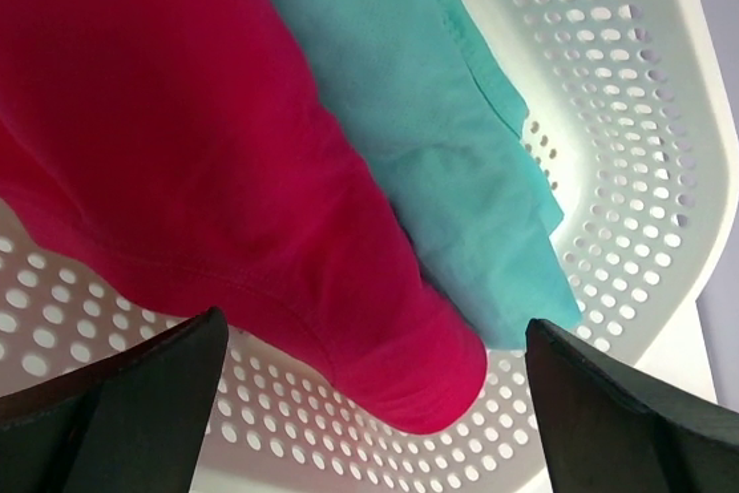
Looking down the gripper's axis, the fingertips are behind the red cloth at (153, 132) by 25 mm.
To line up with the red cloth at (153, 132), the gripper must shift left.
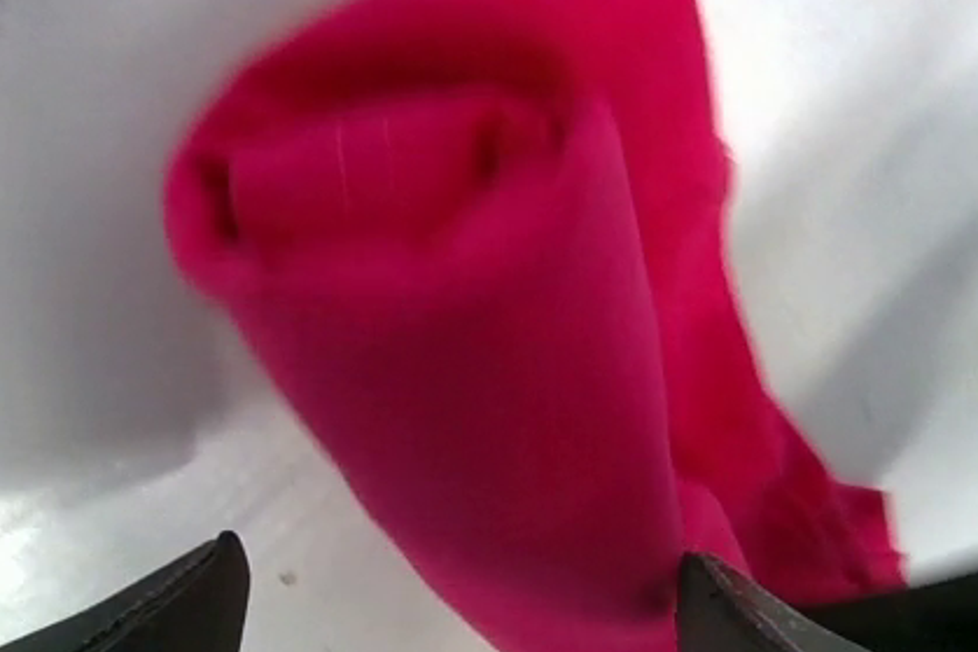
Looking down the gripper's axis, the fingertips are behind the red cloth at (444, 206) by 23 mm.
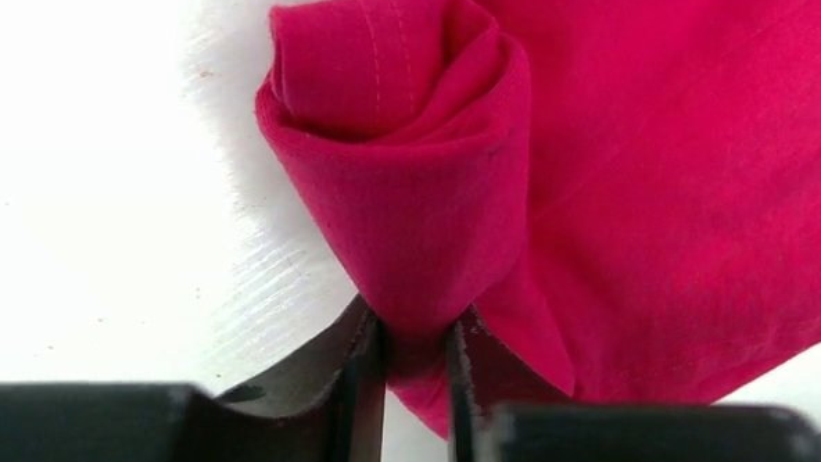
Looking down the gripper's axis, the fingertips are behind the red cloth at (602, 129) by 39 mm.
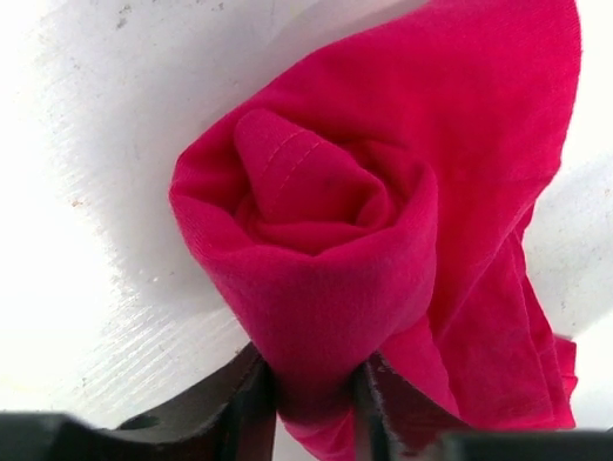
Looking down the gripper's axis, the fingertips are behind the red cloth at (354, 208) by 14 mm.
